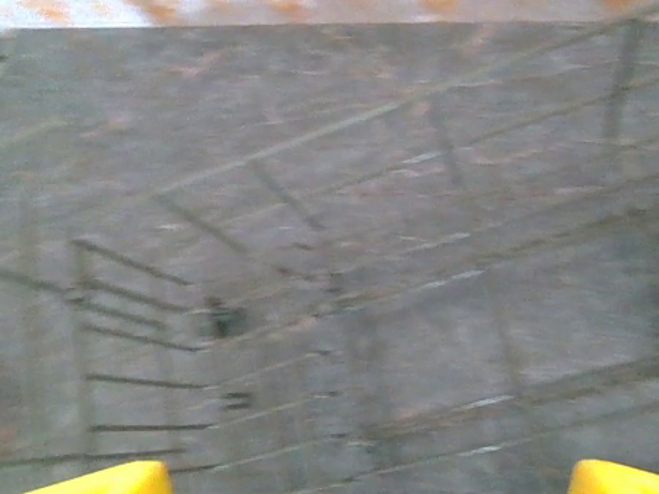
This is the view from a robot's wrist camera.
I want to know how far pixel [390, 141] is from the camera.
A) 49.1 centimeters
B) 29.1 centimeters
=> A
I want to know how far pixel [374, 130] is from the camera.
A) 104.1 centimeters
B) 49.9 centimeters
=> B
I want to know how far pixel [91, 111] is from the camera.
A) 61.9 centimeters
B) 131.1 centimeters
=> A
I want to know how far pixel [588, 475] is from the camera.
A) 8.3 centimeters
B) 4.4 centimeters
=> A
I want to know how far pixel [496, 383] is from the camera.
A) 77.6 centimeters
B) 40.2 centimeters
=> B
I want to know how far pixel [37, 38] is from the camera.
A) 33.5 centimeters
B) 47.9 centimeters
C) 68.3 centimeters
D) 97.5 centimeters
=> C
